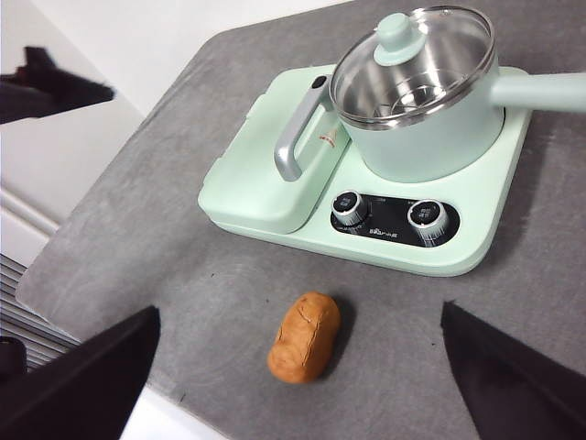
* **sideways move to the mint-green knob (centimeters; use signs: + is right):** 9
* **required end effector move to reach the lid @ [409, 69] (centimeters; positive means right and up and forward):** (10, 6, 31)
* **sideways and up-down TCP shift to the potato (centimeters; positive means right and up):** (0, -18)
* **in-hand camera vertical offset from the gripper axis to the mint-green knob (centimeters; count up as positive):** 9
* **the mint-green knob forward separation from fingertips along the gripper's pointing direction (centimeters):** 29
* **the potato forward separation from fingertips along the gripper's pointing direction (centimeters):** 21
